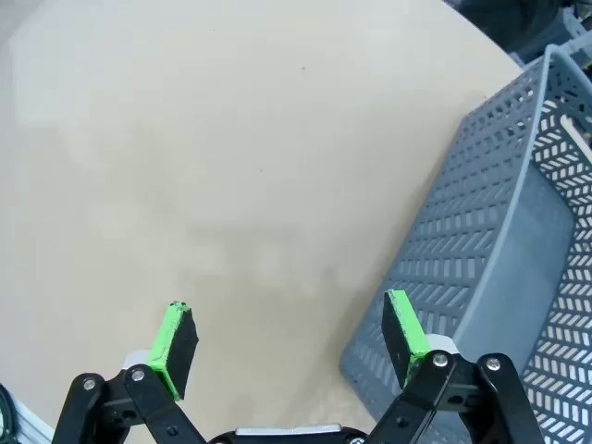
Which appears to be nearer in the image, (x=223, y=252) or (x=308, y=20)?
(x=223, y=252)

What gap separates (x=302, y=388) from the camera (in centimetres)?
24.3

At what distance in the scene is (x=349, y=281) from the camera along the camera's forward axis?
25.6 centimetres

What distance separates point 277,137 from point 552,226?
31.2cm

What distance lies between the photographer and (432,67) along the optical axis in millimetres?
288

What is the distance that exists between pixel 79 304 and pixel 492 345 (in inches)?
14.42

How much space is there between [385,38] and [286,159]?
16.4 cm

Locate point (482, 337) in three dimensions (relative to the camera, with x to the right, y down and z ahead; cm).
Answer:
(17.5, 10.1, 27.1)

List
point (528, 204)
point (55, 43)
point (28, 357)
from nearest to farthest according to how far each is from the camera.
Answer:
point (28, 357), point (55, 43), point (528, 204)

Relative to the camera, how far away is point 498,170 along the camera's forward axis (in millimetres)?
182

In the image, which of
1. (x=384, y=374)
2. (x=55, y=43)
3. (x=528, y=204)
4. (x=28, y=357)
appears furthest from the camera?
(x=528, y=204)

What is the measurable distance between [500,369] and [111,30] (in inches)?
14.15

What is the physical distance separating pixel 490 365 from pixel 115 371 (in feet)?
0.82

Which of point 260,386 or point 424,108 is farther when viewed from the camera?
point 424,108

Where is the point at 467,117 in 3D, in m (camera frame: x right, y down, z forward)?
(0.161, -0.106, 0.275)

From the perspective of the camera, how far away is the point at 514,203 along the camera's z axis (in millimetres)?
153

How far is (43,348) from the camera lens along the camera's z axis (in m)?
0.21

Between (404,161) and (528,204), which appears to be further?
(528,204)

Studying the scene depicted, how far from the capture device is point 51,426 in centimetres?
20.3

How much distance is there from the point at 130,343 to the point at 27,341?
103 millimetres

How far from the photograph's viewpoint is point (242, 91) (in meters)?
0.25

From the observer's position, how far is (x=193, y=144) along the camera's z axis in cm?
24.4

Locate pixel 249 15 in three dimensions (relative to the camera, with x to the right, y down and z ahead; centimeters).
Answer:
(-4.2, -19.5, 26.0)
